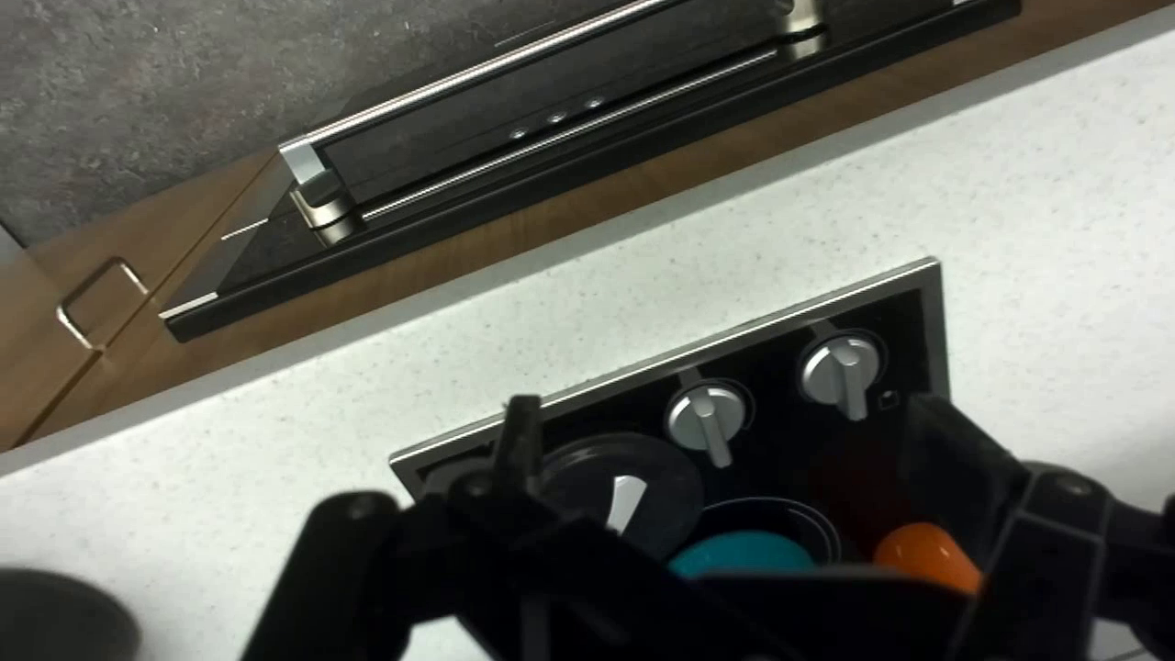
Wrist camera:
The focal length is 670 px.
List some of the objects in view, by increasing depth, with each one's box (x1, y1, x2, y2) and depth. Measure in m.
dark round object: [541, 432, 704, 559]; 0.364 m
black stove cooktop: [390, 260, 948, 563]; 0.375 m
dark round object: [685, 497, 842, 565]; 0.420 m
wooden cabinet: [32, 158, 300, 438]; 0.440 m
black stove cooktop: [161, 0, 1019, 341]; 0.483 m
wooden cabinet: [0, 151, 273, 451]; 0.518 m

